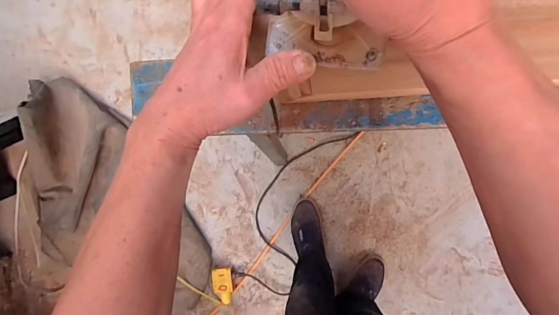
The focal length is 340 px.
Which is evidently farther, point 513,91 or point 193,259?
point 193,259

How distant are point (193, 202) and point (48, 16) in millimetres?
807

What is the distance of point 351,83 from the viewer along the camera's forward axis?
501 millimetres

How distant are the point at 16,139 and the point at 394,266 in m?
1.27

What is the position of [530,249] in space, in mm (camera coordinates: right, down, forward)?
(137, 50, 180)

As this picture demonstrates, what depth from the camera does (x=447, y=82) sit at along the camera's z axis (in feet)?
0.58

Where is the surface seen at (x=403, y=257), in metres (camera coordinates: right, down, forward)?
(0.409, 0.328, 1.095)

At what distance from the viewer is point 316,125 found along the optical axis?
2.025 ft

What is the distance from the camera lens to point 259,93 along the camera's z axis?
24.2 cm

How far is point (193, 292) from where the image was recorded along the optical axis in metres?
1.10

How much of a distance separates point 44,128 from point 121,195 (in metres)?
1.09

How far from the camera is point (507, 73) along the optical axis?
0.538 ft

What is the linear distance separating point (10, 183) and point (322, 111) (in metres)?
1.19

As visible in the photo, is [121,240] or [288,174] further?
[288,174]

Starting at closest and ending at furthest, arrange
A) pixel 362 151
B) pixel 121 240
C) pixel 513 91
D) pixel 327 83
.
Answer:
pixel 513 91 < pixel 121 240 < pixel 327 83 < pixel 362 151

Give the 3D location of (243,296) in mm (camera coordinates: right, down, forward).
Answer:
(-121, 472, 1149)

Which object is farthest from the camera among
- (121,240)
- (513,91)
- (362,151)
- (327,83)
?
(362,151)

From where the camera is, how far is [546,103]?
0.17 metres

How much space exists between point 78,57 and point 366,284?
1230mm

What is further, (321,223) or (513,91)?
(321,223)

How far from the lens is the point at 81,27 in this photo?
1.20m

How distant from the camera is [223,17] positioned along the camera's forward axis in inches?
9.77

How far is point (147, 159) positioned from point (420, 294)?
110.7 centimetres
